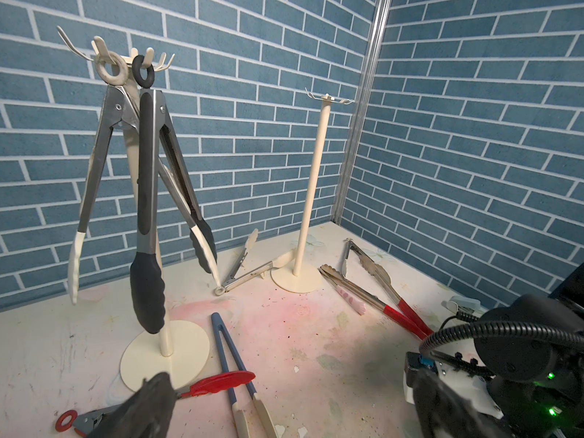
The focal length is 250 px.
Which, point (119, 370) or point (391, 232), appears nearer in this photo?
point (119, 370)

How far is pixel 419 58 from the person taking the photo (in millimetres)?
756

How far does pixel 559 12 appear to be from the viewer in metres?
0.543

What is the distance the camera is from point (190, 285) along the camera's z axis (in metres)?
0.559

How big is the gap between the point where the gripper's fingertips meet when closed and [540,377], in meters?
0.218

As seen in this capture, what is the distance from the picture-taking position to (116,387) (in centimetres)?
34.9

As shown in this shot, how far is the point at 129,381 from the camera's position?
1.172ft

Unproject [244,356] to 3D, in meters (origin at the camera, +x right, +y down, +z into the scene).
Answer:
(-0.086, 0.234, 0.429)

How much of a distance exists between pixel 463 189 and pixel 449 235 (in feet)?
0.449

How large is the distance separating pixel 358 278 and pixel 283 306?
0.828 ft

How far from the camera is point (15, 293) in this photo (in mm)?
496

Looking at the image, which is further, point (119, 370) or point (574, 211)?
point (574, 211)

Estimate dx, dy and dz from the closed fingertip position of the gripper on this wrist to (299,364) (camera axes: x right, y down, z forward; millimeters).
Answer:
(14, 192, 339)

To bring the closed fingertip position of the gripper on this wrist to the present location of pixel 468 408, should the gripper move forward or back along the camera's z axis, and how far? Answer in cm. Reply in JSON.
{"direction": "back", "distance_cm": 2.6}

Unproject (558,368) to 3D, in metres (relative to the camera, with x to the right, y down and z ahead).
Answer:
(0.202, 0.105, 0.178)

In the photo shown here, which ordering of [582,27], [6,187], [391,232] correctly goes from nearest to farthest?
[6,187]
[582,27]
[391,232]

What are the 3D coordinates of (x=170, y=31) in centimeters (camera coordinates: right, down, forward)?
(-23.6, -34.0, 49.9)

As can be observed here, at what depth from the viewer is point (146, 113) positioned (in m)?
0.227

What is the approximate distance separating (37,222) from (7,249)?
0.070m

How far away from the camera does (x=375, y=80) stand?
2.845 ft

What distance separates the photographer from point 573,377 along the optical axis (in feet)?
0.567

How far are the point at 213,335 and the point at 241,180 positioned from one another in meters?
0.414

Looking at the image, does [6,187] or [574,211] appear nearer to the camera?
[6,187]

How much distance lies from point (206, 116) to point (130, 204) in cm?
26.0

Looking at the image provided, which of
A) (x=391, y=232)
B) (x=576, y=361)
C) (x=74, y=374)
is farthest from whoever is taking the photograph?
(x=391, y=232)

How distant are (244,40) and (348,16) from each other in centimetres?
35.7

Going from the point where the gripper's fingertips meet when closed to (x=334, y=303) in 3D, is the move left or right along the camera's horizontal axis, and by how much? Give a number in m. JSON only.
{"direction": "right", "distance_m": 0.102}
